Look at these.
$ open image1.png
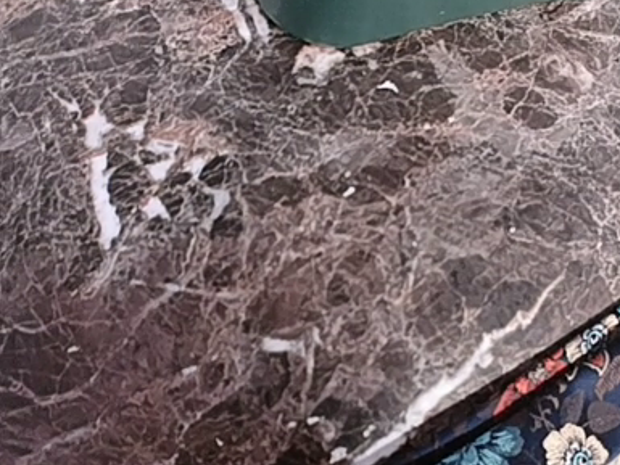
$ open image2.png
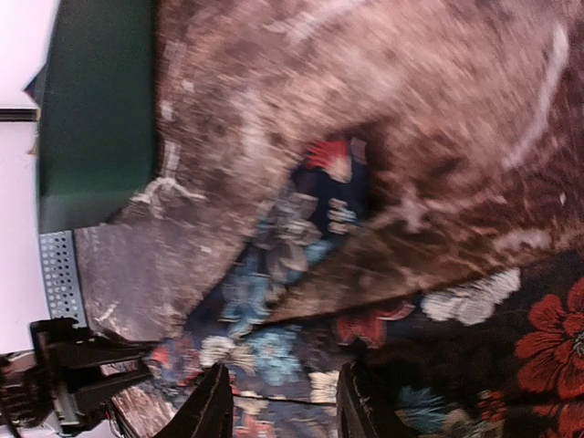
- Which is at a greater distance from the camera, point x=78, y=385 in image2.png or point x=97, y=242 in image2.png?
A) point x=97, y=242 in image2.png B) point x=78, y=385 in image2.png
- A
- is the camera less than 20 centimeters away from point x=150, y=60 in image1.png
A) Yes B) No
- A
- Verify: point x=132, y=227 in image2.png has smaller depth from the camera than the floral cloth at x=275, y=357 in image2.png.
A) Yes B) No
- B
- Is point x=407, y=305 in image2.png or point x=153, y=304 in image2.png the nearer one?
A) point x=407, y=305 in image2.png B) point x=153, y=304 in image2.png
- A
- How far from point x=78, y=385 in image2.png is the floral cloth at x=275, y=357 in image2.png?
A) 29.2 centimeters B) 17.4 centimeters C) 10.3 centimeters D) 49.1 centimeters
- B
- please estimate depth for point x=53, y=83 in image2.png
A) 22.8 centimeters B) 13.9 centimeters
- B
